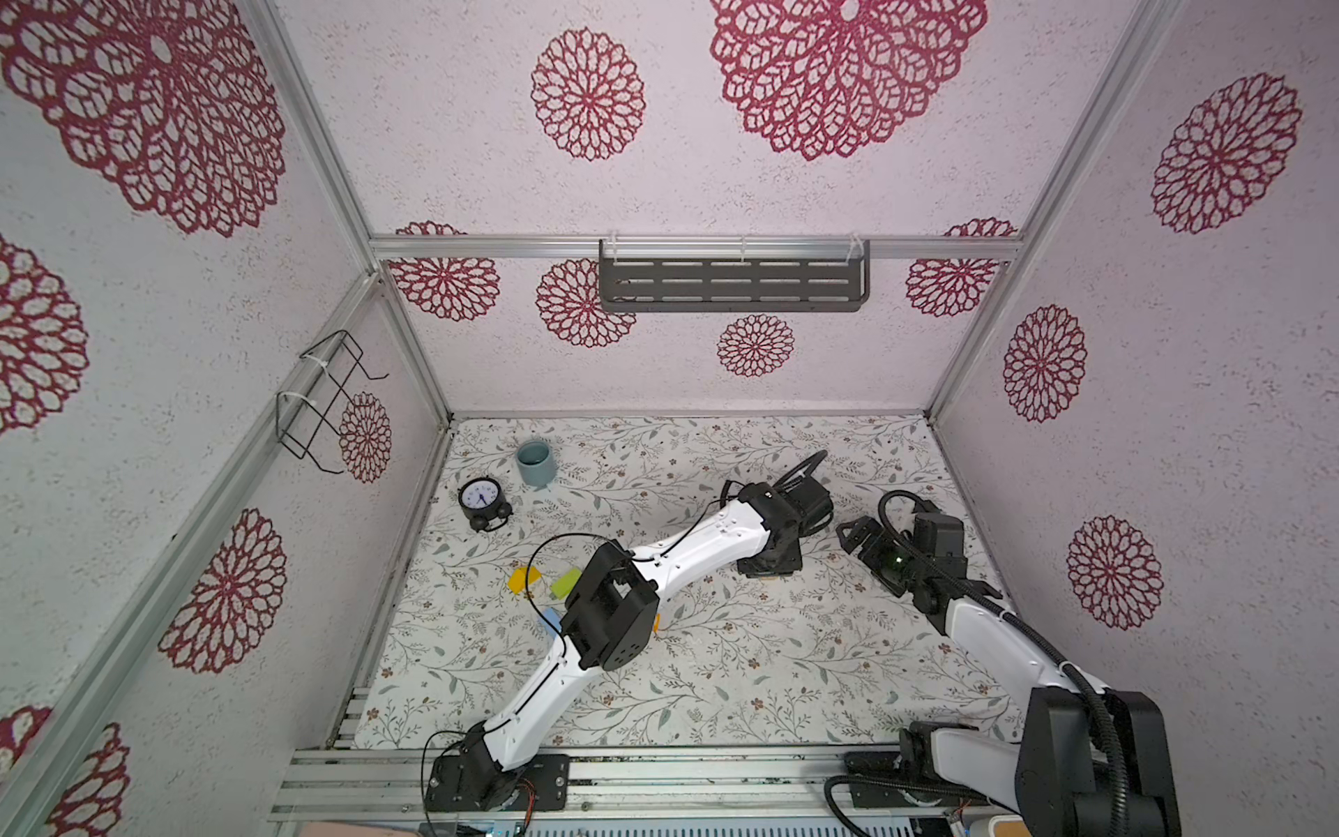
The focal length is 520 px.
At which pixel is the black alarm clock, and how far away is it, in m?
(482, 499), 1.050 m
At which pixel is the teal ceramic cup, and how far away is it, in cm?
(537, 466), 106.4 cm
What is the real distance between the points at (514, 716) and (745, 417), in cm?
84.0
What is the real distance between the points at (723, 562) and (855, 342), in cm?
73.2
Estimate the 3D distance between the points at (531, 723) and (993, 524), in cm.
99.1
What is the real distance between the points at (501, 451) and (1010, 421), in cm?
106.8
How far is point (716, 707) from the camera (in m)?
0.827
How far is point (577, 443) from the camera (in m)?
1.190
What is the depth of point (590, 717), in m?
0.819
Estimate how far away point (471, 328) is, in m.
1.100
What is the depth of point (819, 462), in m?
0.766
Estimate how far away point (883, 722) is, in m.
0.810
